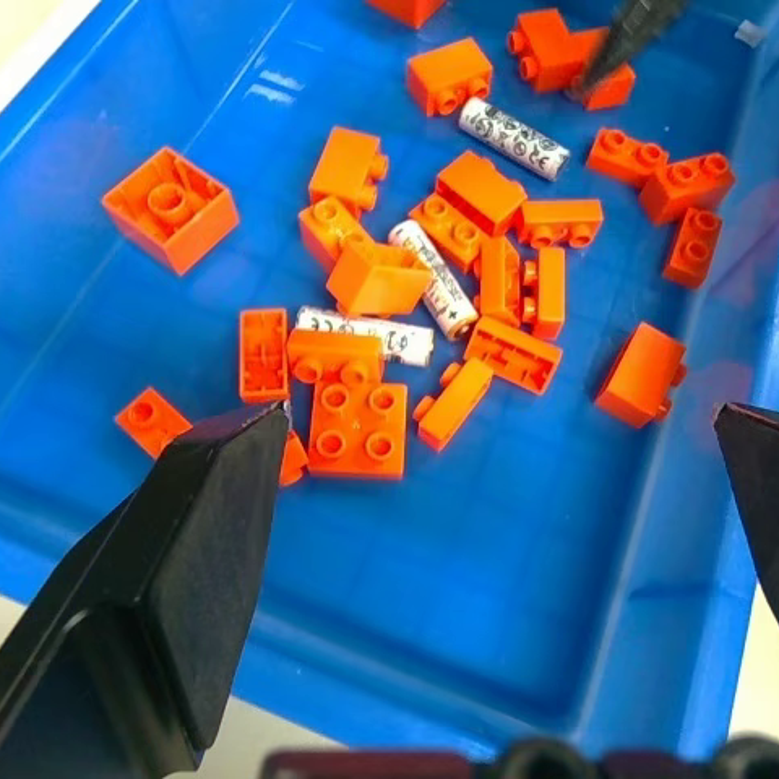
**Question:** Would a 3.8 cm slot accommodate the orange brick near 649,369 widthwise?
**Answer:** Yes.

